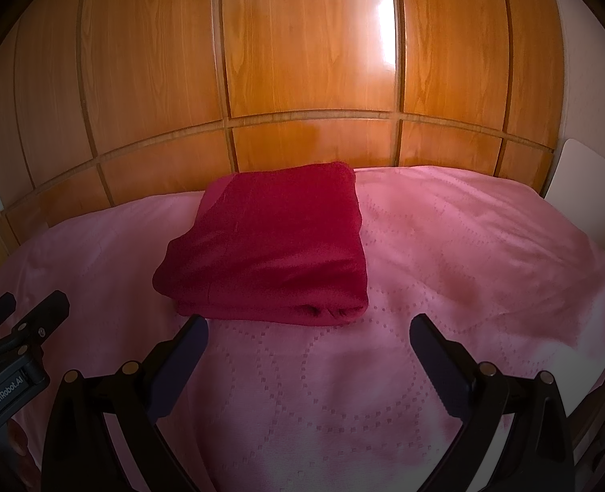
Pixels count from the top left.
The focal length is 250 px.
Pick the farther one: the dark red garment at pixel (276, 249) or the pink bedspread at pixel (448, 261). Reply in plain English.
The pink bedspread, by depth.
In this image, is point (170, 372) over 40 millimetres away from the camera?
yes
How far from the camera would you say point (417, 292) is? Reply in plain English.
Close to 247 millimetres.
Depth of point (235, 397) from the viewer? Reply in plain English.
Maybe 166 millimetres.
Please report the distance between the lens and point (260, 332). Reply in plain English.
It's roughly 221 millimetres from the lens.
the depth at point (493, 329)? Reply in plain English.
It's about 192 millimetres away.
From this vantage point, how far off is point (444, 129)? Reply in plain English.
Looks like 517 millimetres.
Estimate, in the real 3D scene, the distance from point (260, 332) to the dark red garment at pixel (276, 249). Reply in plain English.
Approximately 81 millimetres.
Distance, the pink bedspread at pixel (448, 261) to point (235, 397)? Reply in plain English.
Estimated: 293 millimetres.
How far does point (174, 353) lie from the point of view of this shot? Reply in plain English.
The camera is 75 millimetres from point (174, 353).
